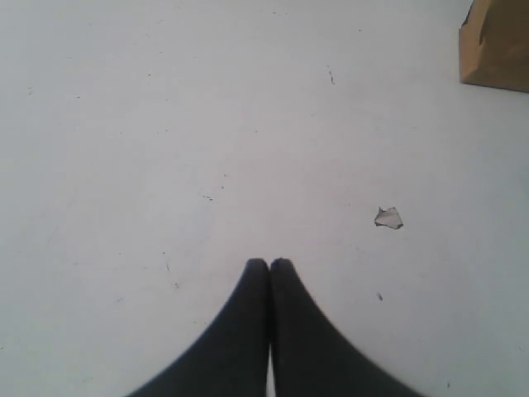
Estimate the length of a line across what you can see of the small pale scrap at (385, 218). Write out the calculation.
Physical size ≈ 1.9 cm
Opposite edges: (375, 218), (400, 218)
Size in pixels = 400 - 375 = 25 px
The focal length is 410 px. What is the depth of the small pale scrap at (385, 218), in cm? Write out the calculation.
Depth = focal length · physical size / size in pixels = 410 · 1.9 / 25 = 31.2 cm
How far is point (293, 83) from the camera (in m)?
0.462
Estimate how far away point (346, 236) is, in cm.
29.9
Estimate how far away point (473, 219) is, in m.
0.313
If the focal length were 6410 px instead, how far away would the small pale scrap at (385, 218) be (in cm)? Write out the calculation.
Depth = focal length · physical size / size in pixels = 6410 · 1.9 / 25 = 487.2 cm
